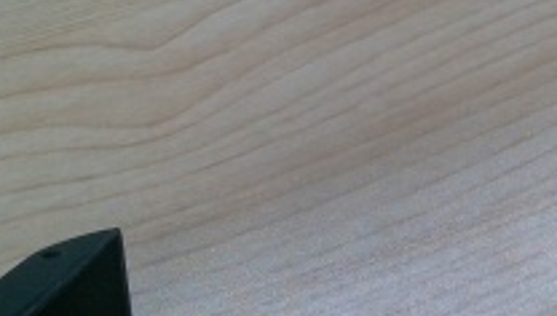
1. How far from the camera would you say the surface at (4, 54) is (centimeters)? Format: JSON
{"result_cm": 16}
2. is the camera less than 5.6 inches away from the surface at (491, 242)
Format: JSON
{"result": true}
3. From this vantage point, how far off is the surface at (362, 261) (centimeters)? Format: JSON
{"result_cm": 11}
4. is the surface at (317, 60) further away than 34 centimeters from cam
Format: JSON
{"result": false}
